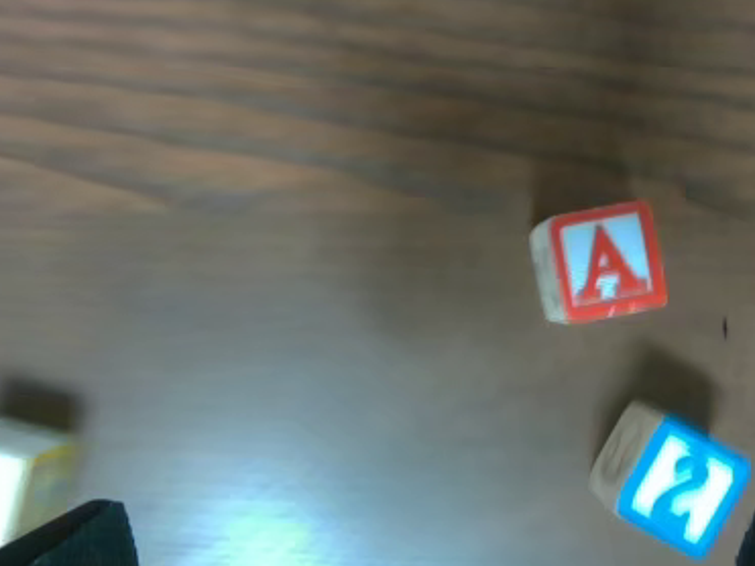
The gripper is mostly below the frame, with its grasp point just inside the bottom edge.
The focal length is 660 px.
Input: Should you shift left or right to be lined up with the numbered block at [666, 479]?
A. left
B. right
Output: B
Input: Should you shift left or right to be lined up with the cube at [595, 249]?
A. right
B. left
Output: A
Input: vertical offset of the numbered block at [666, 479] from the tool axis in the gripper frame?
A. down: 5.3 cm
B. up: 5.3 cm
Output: A
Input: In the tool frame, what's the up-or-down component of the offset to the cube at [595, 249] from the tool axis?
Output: up: 0.5 cm
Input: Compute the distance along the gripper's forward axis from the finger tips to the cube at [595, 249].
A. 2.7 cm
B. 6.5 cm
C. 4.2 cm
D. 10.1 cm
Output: D
